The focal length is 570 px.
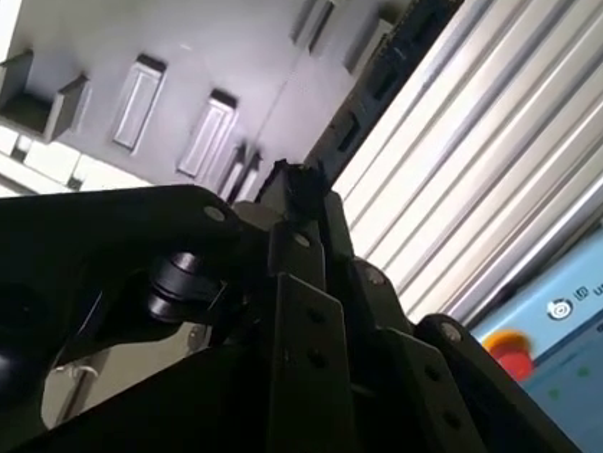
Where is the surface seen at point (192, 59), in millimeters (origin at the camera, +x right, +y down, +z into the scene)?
(-65, -99, 335)

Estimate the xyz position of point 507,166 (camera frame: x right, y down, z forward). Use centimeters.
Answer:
(13.6, -4.0, 38.0)

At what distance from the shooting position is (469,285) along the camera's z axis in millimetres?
422

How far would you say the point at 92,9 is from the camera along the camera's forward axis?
12.63 inches

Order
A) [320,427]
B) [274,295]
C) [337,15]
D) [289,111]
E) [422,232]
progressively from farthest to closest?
[422,232]
[289,111]
[337,15]
[274,295]
[320,427]

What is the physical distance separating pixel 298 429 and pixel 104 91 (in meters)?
0.32

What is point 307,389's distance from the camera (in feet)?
0.24

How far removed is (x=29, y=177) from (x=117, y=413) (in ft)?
1.16

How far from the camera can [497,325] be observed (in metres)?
0.40

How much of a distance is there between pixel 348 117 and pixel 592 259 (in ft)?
0.94

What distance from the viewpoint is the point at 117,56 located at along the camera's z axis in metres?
0.33

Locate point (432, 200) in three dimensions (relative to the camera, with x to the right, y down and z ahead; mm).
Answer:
(89, -18, 390)

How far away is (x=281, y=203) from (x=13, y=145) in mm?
290

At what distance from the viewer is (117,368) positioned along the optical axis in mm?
528

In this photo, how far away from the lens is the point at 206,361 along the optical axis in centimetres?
8.2

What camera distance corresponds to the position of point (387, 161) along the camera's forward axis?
0.38 metres

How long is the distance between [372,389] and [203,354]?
30 millimetres

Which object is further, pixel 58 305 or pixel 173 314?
pixel 173 314

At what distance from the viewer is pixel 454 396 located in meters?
0.09

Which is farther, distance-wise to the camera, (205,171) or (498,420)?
(205,171)

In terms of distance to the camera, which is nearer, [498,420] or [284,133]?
[498,420]

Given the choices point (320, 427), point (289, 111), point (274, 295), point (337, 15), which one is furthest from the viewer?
point (289, 111)

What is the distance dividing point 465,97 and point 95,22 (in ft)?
0.74
